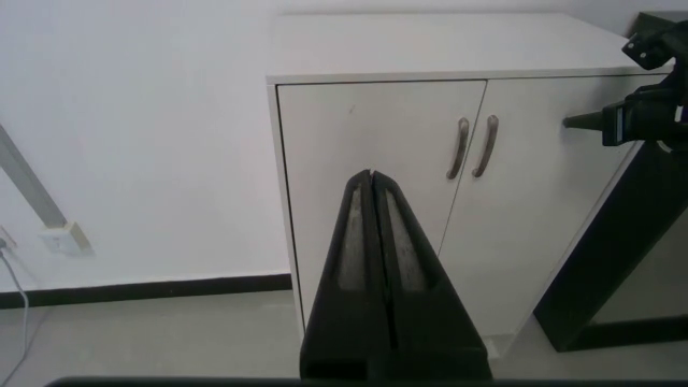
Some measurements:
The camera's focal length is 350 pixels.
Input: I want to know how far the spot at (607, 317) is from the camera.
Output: 934 mm
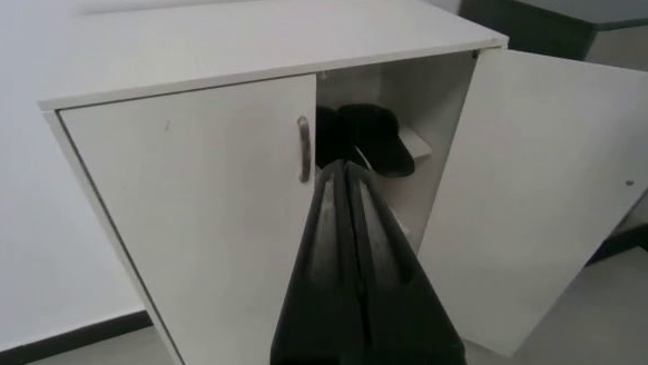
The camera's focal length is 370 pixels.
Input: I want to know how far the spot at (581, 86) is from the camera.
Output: 475 mm
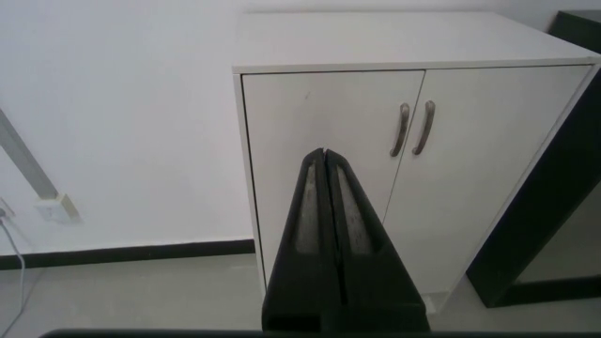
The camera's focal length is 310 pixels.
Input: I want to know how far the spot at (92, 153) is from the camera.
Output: 807 mm
